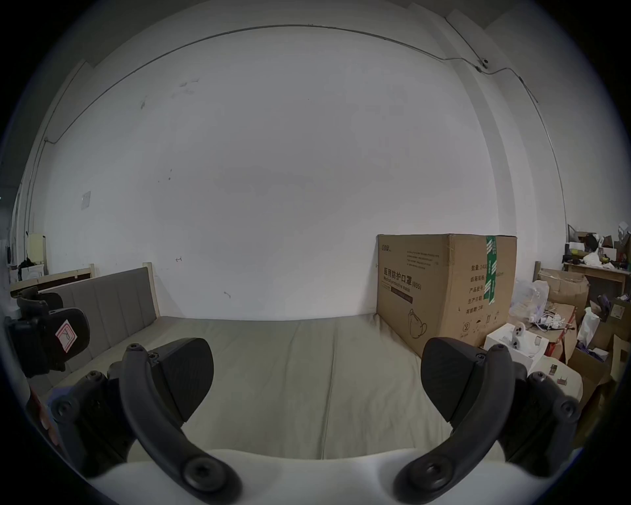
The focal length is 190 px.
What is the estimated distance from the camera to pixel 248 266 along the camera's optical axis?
105.0cm

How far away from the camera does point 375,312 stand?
113.7 cm

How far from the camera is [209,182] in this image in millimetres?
990

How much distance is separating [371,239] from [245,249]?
0.758 m

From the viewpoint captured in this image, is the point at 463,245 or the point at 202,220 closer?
the point at 463,245

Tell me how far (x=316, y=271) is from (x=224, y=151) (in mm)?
952

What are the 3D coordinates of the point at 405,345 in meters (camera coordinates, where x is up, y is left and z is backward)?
(-0.419, -0.407, -0.720)

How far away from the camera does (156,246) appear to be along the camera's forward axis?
0.977 m

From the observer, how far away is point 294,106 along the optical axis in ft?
3.272

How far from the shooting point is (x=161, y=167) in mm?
936

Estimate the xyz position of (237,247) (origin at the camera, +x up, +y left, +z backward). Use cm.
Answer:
(3.2, 45.6, -103.6)

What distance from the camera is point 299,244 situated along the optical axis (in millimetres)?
1070

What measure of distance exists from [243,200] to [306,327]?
812 millimetres

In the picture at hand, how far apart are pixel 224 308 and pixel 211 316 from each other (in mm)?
117

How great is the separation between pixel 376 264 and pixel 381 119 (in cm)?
101.3

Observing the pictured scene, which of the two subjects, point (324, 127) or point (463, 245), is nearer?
point (463, 245)

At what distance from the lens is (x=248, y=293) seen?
106.0 centimetres

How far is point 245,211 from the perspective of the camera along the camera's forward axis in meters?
1.027

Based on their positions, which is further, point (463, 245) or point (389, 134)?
point (389, 134)

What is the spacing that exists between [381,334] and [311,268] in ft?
1.758

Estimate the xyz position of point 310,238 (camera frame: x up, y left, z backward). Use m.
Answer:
(0.081, 0.031, -1.073)
